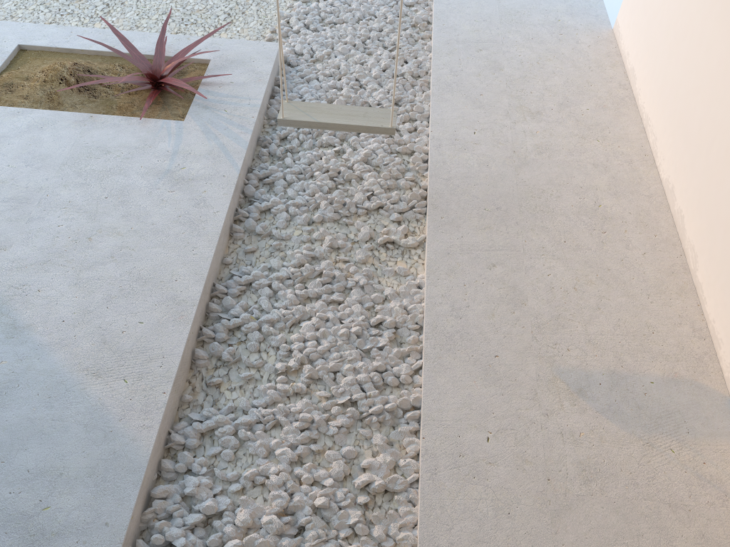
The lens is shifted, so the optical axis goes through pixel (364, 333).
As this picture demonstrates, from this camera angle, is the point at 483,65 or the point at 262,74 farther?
the point at 483,65

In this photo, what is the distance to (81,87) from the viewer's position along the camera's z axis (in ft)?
10.1

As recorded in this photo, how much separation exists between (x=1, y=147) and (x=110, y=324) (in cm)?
121

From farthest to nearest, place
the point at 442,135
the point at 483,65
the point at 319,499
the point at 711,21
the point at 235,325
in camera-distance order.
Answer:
the point at 483,65, the point at 442,135, the point at 711,21, the point at 235,325, the point at 319,499

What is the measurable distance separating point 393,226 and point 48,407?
1.52 m

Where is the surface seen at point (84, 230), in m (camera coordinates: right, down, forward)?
(-1.11, -0.41, 2.50)

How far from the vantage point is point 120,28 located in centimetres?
366

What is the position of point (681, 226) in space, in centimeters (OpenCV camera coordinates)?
(135, -45, 268)

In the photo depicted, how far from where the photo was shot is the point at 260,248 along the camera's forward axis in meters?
2.63

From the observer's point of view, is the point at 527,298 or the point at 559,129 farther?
the point at 559,129

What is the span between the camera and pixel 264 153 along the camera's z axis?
2.96 m

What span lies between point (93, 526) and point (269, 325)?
915 mm

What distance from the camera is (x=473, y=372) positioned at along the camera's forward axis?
2.23 metres

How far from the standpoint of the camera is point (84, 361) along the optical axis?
6.95 ft

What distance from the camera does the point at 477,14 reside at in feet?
12.5

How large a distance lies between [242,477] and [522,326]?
115 cm

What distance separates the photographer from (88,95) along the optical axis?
308 cm

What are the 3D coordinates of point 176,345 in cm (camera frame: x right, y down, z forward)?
(-65, 4, 217)

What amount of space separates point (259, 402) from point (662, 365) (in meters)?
1.45

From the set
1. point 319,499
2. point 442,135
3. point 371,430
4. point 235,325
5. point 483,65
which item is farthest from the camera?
point 483,65

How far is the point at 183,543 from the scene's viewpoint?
1813 millimetres

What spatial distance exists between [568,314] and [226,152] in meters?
1.64
